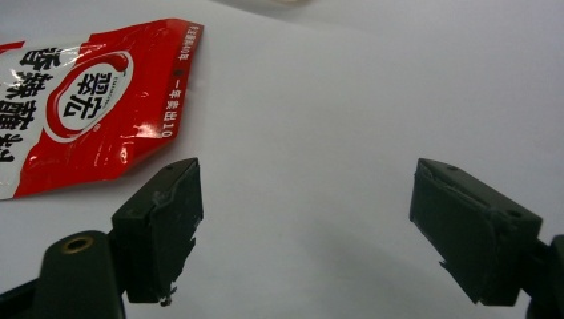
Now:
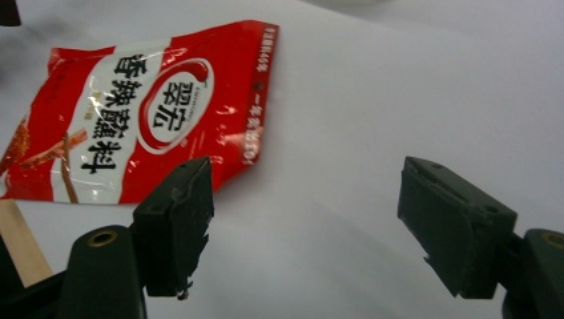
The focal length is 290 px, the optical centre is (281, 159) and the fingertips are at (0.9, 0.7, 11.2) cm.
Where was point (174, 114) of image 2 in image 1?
[89, 103]
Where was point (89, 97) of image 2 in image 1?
out of view
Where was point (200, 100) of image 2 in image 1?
[117, 88]
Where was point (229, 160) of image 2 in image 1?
[144, 139]
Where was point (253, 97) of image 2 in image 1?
[173, 83]
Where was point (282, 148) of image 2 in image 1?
[203, 130]
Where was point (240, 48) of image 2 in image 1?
[162, 42]
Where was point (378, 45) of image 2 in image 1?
[295, 41]
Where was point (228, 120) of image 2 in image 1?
[145, 104]
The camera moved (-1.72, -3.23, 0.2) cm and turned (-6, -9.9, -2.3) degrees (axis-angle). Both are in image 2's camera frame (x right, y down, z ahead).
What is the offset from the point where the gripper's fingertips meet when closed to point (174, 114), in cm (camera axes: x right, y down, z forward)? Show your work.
Match in image 1: (89, 103)
Lens distortion: small
With the camera's turn undone = (89, 103) rotated by (6, 9.9, 2.3) degrees = (153, 71)
Shift in y = 71 − 114 = -43 px
Pixels from centre = 71 − 159 = -88 px
Depth = (focal length × move down − pixels from centre × move ahead) ÷ shift = (290 × (-3.23) − (-88) × 0.2) ÷ (-43) = (-936.7 − (-17.6)) ÷ (-43) = -919.1 ÷ (-43) = 21.4 cm
Right of the camera = (x − centre x) × depth ÷ focal length = (174 − 281) × 21.4 ÷ 290 = -7.9 cm
Down from the camera = (y − centre y) × depth ÷ focal length = (114 − 159) × 21.4 ÷ 290 = -3.3 cm
From the fingertips = (right, down, depth) − fingertips = (-7.9, -3.3, 21.4) − (0.9, 0.7, 11.2) = (-8.8, -4.0, 10.2) cm
Between the fingers? no
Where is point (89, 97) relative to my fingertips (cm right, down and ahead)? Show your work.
Match in image 1: out of view, so can't triangulate
Estimated depth ≈ 23.3 cm
Right of the camera ≈ -15.6 cm
Down from the camera ≈ -5.0 cm
From the fingertips = (right, down, depth) − fingertips = (-15.6, -5.0, 23.3) − (0.9, 0.7, 11.2) = (-16.5, -5.7, 12.1) cm
Between the fingers? no
